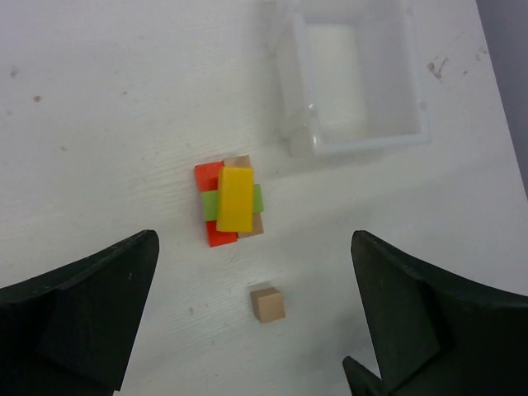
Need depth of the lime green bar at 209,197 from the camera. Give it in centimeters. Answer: 28.4 centimeters
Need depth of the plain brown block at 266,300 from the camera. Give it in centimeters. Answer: 31.3 centimeters
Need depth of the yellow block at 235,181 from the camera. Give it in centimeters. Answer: 27.7 centimeters
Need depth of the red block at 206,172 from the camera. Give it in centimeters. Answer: 30.0 centimeters
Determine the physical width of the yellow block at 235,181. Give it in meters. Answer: 0.029 meters
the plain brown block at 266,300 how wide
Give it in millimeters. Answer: 30 millimeters
